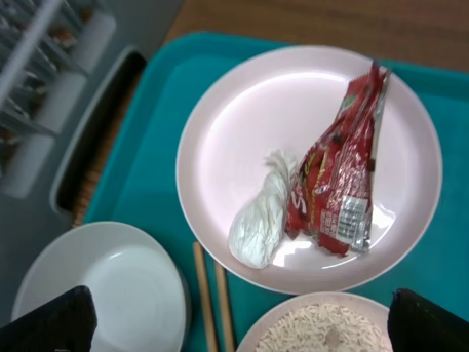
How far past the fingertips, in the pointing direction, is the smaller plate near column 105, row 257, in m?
0.141 m
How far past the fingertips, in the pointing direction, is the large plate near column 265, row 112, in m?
0.199 m
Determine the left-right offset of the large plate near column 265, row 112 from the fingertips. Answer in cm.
1.9 cm to the right
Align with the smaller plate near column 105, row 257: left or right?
left
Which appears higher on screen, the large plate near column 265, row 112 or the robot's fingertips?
the large plate near column 265, row 112
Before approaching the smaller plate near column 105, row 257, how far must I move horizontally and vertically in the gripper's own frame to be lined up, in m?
0.107 m to the left; 0.090 m down
